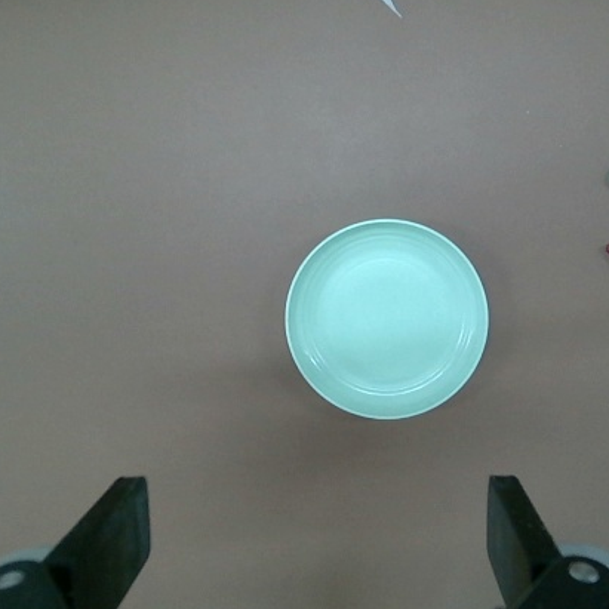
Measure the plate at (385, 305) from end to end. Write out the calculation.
Physical span ≈ 19.6 cm
Endpoints: (286, 319), (488, 319)
Span in pixels = 488 - 286 = 202 px
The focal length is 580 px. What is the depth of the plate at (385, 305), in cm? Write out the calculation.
Distance = focal length · physical span / span in pixels = 580 · 19.6 / 202 = 56.3 cm
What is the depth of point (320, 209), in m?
0.576
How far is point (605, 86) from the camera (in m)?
0.562
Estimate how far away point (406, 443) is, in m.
0.595
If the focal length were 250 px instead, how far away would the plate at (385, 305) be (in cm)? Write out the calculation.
Distance = focal length · physical span / span in pixels = 250 · 19.6 / 202 = 24.3 cm
